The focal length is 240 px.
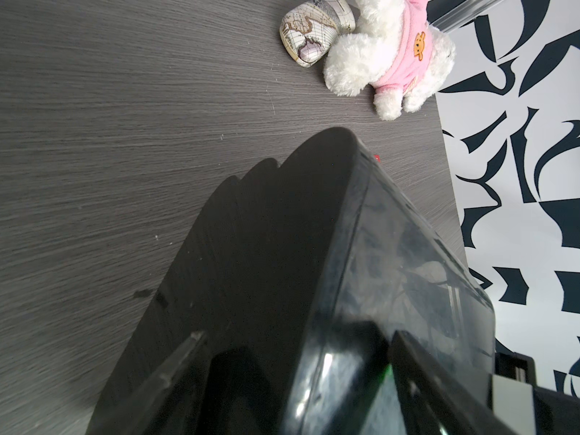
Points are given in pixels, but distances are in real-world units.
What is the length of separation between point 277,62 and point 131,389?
334 mm

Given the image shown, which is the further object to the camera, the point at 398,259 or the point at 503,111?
the point at 503,111

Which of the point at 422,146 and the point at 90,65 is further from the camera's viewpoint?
the point at 422,146

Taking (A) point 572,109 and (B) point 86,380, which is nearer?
(B) point 86,380

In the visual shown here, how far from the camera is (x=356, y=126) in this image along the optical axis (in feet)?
1.321

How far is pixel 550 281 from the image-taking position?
0.610 m

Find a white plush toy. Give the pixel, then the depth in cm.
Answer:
(392, 57), 36.6 cm

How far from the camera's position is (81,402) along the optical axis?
176 millimetres

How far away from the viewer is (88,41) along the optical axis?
0.635ft

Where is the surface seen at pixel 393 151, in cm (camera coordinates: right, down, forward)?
(20.6, -12.3, 47.4)

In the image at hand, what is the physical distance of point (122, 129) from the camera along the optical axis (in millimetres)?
203

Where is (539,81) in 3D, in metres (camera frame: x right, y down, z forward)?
(0.577, -0.294, 0.537)

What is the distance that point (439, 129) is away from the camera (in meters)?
0.634

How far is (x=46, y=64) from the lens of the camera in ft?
0.582

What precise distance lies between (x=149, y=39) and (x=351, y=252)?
260 mm

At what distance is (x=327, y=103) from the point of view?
0.363m

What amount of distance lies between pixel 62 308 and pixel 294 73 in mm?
331

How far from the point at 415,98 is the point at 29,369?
0.614m
